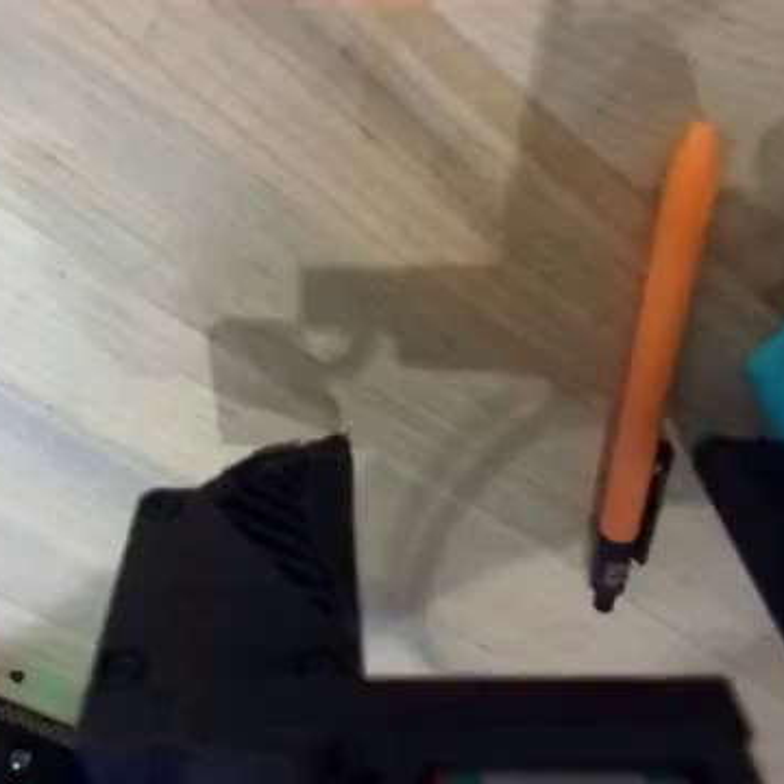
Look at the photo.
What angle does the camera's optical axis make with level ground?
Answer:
Approx. 53 degrees
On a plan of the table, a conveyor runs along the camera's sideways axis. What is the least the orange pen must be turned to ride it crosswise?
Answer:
Approx. 4 degrees
